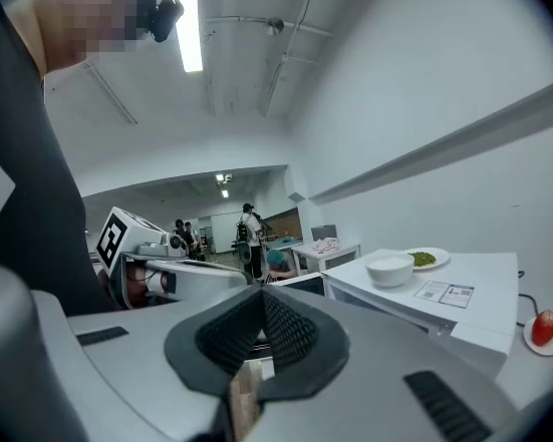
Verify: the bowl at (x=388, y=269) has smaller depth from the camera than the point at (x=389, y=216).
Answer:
Yes
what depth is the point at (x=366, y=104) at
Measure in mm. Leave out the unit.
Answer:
1059
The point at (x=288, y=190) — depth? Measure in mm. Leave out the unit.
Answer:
2771
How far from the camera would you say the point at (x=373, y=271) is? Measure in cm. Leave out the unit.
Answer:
26
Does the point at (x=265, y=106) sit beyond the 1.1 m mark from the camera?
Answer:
Yes
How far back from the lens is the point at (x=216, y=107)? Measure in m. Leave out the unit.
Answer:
2.05
